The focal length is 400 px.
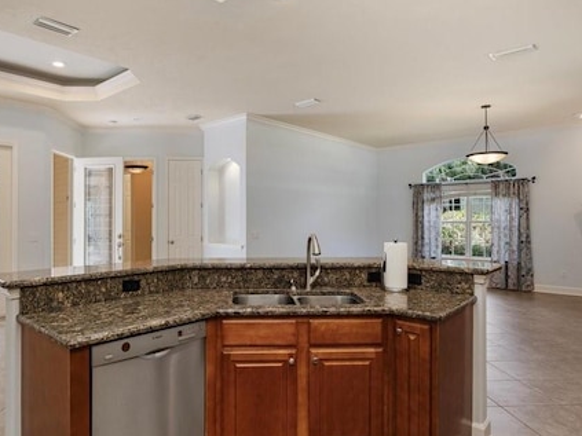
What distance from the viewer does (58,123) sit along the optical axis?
18.1 feet

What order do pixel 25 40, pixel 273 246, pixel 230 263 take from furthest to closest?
pixel 273 246 > pixel 25 40 > pixel 230 263

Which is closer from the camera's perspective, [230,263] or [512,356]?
[230,263]

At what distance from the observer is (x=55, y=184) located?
6.71 meters

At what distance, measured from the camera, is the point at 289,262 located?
9.51 ft

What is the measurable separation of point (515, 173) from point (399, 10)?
595cm

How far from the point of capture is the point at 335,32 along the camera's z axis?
3.27 metres

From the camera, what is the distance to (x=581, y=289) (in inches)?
285

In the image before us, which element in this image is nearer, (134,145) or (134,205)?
(134,145)

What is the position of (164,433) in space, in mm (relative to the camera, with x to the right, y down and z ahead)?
(-601, 1014, 1815)

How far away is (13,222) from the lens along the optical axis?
4.92 meters

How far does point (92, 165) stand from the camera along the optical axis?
6241 millimetres

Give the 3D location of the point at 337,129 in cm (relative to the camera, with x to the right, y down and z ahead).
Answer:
(79, -155, 704)

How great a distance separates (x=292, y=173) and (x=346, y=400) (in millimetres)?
4772

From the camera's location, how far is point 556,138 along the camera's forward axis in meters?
7.37

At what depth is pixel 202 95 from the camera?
15.8 feet

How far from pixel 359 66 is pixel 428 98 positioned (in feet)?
5.37

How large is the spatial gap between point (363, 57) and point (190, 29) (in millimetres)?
1660

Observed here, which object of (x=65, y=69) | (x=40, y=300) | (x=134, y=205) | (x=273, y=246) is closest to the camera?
(x=40, y=300)

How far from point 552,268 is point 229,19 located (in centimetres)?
720

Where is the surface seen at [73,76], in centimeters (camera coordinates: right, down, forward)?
(-272, -177, 468)

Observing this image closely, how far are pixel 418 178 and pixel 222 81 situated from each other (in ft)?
18.5

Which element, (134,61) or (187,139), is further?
(187,139)
